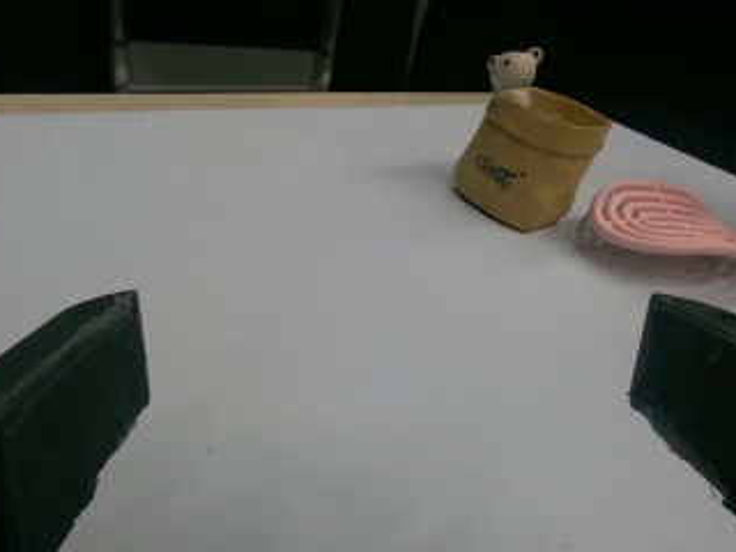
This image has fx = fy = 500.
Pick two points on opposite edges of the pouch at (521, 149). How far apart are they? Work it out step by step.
True size ≈ 10.2 cm
Edge pixels: (488, 216), (550, 92)
Apparent size = √((550 - 488)² + (216 - 92)²) = 139 px
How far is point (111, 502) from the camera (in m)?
0.14
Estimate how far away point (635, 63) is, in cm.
115.8
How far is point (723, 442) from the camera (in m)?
0.07
